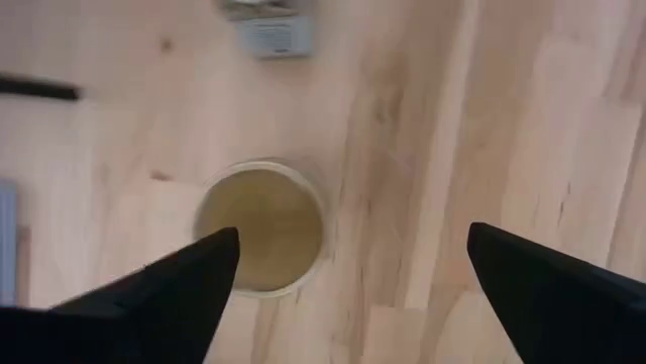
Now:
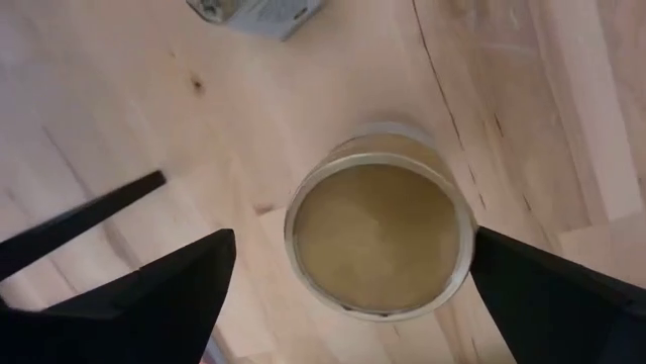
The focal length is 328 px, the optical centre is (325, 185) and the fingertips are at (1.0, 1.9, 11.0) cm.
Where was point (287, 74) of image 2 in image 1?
[248, 85]
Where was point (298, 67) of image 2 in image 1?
[259, 85]
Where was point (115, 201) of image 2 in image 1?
[10, 86]
